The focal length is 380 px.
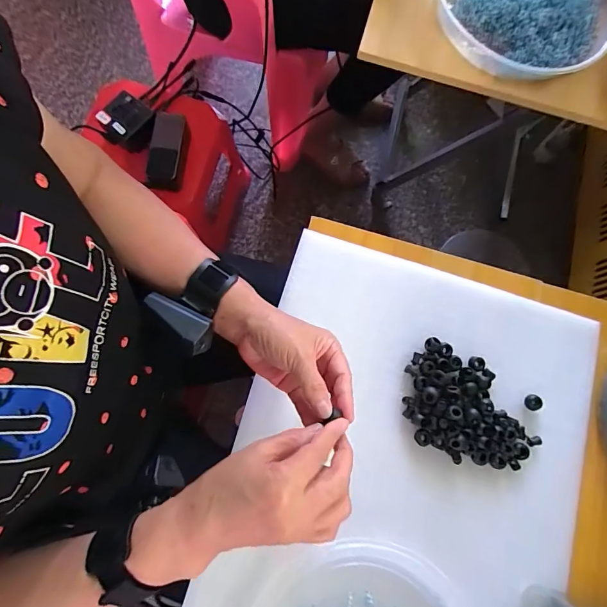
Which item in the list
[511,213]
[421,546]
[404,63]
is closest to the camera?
[421,546]

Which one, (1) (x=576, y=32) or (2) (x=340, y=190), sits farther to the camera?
(2) (x=340, y=190)

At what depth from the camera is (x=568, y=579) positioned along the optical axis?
0.413 m

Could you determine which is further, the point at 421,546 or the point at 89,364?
the point at 421,546

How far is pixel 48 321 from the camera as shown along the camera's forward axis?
257 millimetres

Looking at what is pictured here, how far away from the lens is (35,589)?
28.4cm

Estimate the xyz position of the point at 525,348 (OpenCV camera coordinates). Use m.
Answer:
(0.268, 0.055, 0.459)

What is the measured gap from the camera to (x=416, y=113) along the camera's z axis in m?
1.395

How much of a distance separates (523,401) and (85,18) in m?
0.943

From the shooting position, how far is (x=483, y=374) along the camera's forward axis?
44.3 cm

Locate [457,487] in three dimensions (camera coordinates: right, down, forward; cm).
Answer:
(16.9, 20.2, 41.8)

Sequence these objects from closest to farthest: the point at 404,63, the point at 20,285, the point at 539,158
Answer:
the point at 20,285, the point at 404,63, the point at 539,158

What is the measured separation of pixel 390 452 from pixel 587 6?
66.8 cm

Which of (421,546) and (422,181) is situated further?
(422,181)

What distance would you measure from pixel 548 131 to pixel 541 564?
4.311 feet

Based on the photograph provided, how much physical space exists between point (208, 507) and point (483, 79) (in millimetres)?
609

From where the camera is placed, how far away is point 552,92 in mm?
516

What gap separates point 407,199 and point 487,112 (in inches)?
18.37

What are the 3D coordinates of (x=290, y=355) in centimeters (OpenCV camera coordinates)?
(-1.2, 4.8, 35.4)

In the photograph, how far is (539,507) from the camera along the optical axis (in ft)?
1.397

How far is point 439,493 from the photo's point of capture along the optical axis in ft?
1.360

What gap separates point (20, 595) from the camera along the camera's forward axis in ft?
0.917

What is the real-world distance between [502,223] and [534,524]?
906 millimetres
